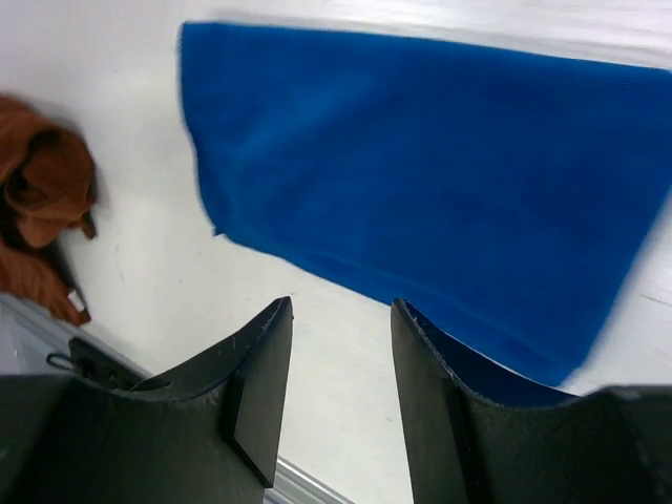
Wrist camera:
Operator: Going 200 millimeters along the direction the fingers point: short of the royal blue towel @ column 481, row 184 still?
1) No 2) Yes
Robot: 1
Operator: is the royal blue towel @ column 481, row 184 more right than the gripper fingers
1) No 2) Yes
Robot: 2
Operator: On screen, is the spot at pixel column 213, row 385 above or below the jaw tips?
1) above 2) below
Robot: 2
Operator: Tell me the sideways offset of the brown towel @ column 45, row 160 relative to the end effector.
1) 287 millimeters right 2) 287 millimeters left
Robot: 2
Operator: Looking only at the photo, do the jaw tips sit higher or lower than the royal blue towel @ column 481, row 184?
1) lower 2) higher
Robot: 1
